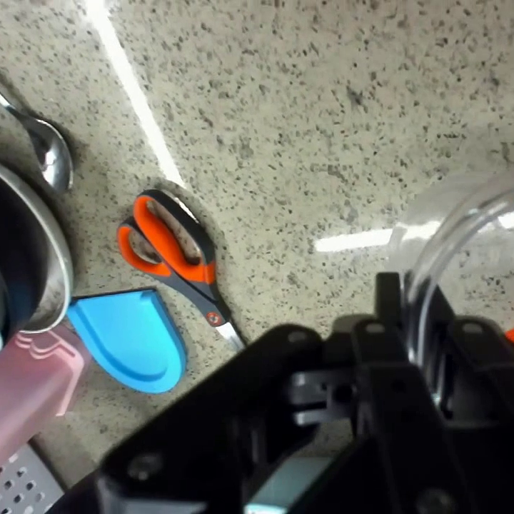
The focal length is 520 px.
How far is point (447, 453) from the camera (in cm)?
7.7
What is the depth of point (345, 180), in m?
0.317
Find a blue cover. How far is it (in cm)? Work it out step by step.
Location: (122, 322)
Opposite edges: (107, 295), (159, 392)
Span in pixels = √((159 − 107)² + (392 − 295)²) = 110 px
True span ≈ 10.0 cm
Distance from the camera = focal length × true span / span in pixels = 520 × 10.0 / 110 = 47.3 cm
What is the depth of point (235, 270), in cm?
38.4
